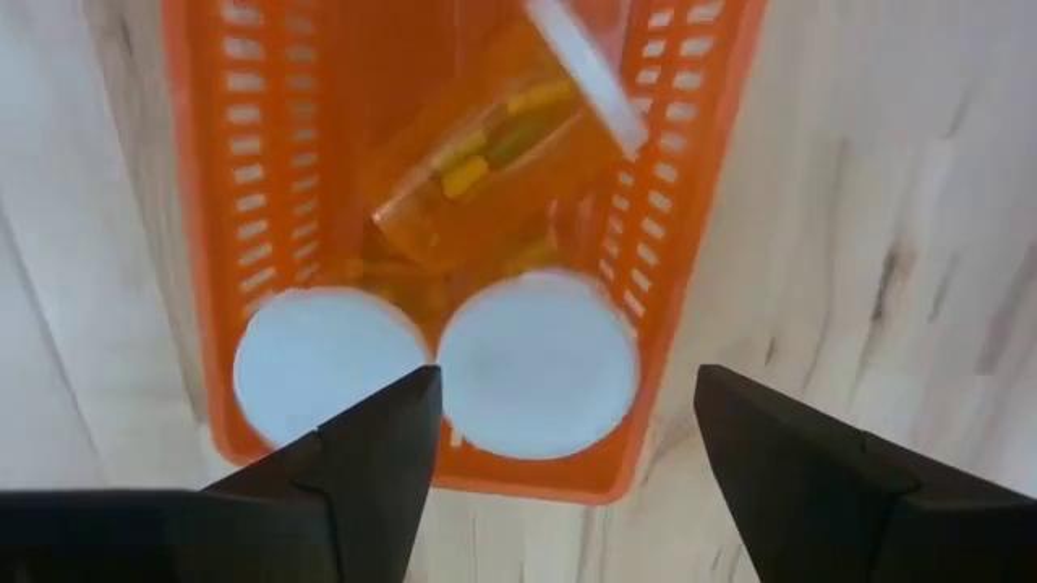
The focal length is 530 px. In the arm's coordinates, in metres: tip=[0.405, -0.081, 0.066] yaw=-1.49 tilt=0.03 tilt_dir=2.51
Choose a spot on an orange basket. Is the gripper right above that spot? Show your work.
Orange basket: pixel (303, 75)
Going straight down, the gripper lands at: (566, 364)
Error right in the image: about -0.068 m
Error up in the image: about 0.060 m
Image right, in the arm's axes = (cos(yaw), sin(yaw)) = (cos(-1.49), sin(-1.49)) = (0.081, -0.997)
Image up, in the arm's axes = (-sin(yaw), cos(yaw)) = (0.997, 0.081)
Move = error right * image right + error up * image up = -0.068 * (0.081, -0.997) + 0.060 * (0.997, 0.081) = (0.054, 0.073) m
Target = tip + move = (0.405, -0.081) + (0.054, 0.073) = (0.459, -0.008) m
Length of the move = sqrt(0.054^2 + 0.073^2) = 0.091 m
Lined up (within 0.02 m)? 0.091 >= 0.02, so no
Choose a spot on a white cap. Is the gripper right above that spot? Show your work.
White cap: pixel (329, 345)
Going straight down, the gripper lands at: (566, 364)
Error right in the image: about -0.053 m
Error up in the image: about 0.003 m
Image right, in the arm's axes = (cos(yaw), sin(yaw)) = (cos(-1.49), sin(-1.49)) = (0.081, -0.997)
Image up, in the arm's axes = (-sin(yaw), cos(yaw)) = (0.997, 0.081)
Move = error right * image right + error up * image up = -0.053 * (0.081, -0.997) + 0.003 * (0.997, 0.081) = (-0.001, 0.053) m
Target = tip + move = (0.405, -0.081) + (-0.001, 0.053) = (0.404, -0.028) m
Length of the move = sqrt((-0.001)^2 + 0.053^2) = 0.053 m
Lined up (within 0.02 m)? 0.053 >= 0.02, so no
